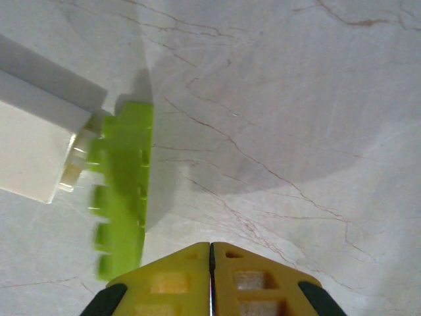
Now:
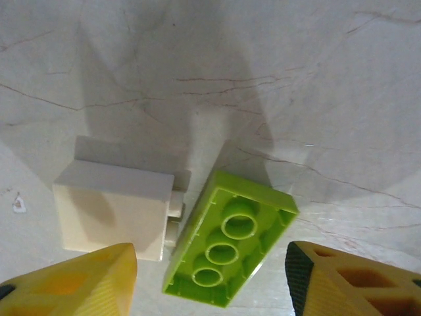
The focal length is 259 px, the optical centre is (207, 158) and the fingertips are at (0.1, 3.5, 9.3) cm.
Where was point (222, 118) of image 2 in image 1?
[156, 58]
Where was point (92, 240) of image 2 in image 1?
out of view
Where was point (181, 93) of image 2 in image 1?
[117, 13]
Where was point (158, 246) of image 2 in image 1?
[49, 185]
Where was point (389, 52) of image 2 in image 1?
[321, 44]
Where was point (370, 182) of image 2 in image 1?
[279, 167]
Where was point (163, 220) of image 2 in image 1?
[63, 157]
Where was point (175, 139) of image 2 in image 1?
[98, 66]
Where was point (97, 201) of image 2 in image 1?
out of view
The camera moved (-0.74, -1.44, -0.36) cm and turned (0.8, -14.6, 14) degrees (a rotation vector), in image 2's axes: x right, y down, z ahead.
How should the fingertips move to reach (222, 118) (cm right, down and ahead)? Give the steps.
Same point in image 1: (156, 58)
Lens distortion: small
Corrected for the turn = (156, 58) rotated by (-0.8, 14.6, -14) degrees = (201, 72)
Disparity in y = 72 − 118 = -46 px
Pixels from centre = 72 − 158 = -86 px
Depth = (focal length × move down − pixels from centre × move ahead) ÷ disparity = (259 × (-1.44) − (-86) × (-0.36)) ÷ (-46) = (-372.96 − 30.96) ÷ (-46) = -403.92 ÷ (-46) = 8.8 cm
Right of the camera = (x − centre x) × depth ÷ focal length = (222 − 207) × 8.8 ÷ 259 = 0.5 cm
Down from the camera = (y − centre y) × depth ÷ focal length = (118 − 158) × 8.8 ÷ 259 = -1.4 cm
From the fingertips = (right, down, depth) − fingertips = (0.5, -1.4, 8.8) − (0.1, 3.5, 9.3) = (0.4, -4.9, -0.5) cm
If I closed now, would that point be between the fingertips? no
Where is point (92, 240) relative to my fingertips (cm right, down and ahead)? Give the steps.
Same point in image 1: out of view, so can't triangulate
Depth ≈ 9.6 cm
Right of the camera = (x − centre x) × depth ÷ focal length = (92 − 207) × 9.6 ÷ 259 = -4.3 cm
Down from the camera = (y − centre y) × depth ÷ focal length = (240 − 158) × 9.6 ÷ 259 = 3.0 cm
From the fingertips = (right, down, depth) − fingertips = (-4.3, 3.0, 9.6) − (0.1, 3.5, 9.3) = (-4.4, -0.5, 0.3) cm
If I closed now, would that point be between the fingertips? maybe
